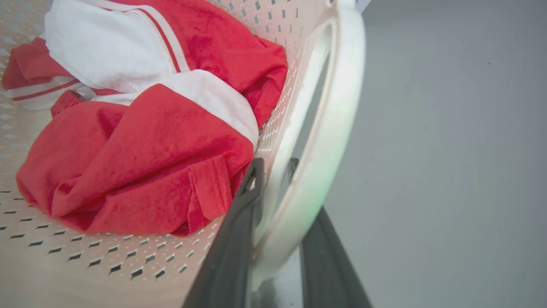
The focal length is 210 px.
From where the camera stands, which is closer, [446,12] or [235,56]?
[235,56]

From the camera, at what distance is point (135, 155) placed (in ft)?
0.51

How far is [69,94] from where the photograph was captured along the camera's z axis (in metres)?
0.18

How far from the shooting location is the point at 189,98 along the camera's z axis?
0.575 ft

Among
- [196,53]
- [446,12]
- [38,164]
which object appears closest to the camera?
[38,164]

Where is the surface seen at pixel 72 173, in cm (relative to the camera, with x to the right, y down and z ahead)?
(-14.9, 1.6, 15.1)

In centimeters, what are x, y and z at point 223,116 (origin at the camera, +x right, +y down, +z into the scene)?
(-4.3, -3.1, 18.5)

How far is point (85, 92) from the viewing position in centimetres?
18.9

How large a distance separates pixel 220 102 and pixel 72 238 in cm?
14.6

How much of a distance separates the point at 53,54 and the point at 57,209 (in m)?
0.14

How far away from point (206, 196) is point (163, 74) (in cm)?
11.6

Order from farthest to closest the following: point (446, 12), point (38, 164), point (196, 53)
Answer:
point (446, 12) > point (196, 53) > point (38, 164)

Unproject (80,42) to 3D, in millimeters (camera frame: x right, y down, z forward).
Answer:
(-172, -97, 181)

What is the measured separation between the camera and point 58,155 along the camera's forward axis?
151 millimetres

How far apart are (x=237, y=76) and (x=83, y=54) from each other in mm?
139

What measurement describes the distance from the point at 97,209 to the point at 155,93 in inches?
3.85

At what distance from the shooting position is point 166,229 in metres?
0.16

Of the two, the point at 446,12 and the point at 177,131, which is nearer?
the point at 177,131

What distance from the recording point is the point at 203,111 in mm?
178

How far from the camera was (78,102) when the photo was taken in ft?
0.57

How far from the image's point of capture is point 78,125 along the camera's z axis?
15.9cm

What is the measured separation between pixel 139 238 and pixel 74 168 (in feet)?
0.23

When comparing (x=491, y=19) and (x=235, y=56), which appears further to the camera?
(x=491, y=19)
